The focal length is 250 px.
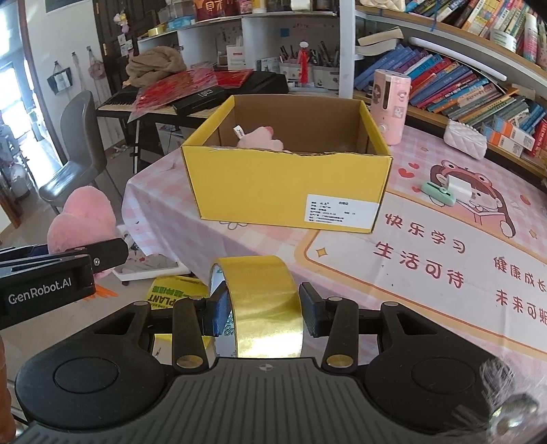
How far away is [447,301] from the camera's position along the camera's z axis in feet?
0.766

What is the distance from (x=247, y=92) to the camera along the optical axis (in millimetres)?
690

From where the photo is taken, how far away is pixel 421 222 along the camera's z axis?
32.7 centimetres

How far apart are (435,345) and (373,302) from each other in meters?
0.210

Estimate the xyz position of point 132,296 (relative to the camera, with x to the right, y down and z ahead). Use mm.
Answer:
(-641, 337, 1089)

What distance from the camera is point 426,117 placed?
0.563 m

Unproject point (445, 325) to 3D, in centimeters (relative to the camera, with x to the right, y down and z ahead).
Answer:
(19.9, 10.9, 21.4)

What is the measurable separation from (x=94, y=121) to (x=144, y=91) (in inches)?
19.42

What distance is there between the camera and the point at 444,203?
1.152 ft

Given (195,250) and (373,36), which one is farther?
(373,36)

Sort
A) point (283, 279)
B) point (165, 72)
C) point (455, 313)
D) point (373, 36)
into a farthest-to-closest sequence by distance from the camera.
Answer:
point (165, 72), point (373, 36), point (455, 313), point (283, 279)

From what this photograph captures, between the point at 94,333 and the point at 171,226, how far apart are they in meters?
0.389

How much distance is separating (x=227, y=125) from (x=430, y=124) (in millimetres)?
565

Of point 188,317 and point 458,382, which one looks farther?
point 188,317

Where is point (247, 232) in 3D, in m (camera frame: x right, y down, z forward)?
(-0.023, 0.007, 0.332)

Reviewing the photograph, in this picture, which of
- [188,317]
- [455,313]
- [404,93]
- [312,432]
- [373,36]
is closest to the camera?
[312,432]

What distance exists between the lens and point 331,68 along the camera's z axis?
0.751m

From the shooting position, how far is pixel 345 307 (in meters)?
0.088

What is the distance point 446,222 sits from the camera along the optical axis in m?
0.323

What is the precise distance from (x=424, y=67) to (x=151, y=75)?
1.074 meters

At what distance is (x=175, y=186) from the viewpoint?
41.9 cm

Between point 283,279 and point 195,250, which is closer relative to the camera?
point 283,279

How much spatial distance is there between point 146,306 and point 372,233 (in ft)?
0.984
